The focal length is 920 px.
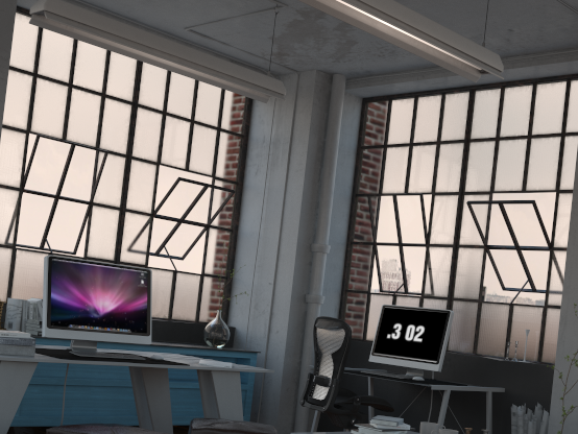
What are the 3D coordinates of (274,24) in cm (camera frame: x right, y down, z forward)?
(-9, -135, 672)

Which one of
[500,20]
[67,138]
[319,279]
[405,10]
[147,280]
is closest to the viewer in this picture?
[405,10]

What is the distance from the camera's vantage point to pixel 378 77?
8.29 m

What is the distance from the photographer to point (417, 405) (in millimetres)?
7574

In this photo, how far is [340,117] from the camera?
8.41 meters

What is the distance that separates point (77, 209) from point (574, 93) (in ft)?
13.4

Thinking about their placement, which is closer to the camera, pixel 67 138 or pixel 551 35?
pixel 551 35

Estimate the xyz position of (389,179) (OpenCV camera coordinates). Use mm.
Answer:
(917, -336, 8436)

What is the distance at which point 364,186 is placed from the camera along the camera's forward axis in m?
8.65

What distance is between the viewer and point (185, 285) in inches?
332

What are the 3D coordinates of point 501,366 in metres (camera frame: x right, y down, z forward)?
(1.66, 1.16, 7.07)

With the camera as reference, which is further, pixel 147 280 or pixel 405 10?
pixel 147 280

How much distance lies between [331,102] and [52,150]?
8.15ft

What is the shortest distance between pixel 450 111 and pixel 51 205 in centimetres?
342

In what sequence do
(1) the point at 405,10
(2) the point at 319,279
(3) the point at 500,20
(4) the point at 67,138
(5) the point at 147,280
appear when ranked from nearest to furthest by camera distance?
1. (1) the point at 405,10
2. (5) the point at 147,280
3. (3) the point at 500,20
4. (4) the point at 67,138
5. (2) the point at 319,279

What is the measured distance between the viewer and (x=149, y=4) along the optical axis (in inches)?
283

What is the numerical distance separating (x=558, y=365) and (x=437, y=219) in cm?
190

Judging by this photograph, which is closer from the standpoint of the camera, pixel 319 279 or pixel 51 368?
pixel 51 368

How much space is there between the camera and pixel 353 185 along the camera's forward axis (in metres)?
8.71

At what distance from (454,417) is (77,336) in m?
3.30

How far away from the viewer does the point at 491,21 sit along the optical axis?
21.5 ft

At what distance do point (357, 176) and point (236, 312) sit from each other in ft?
5.58

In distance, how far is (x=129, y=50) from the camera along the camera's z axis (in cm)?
598
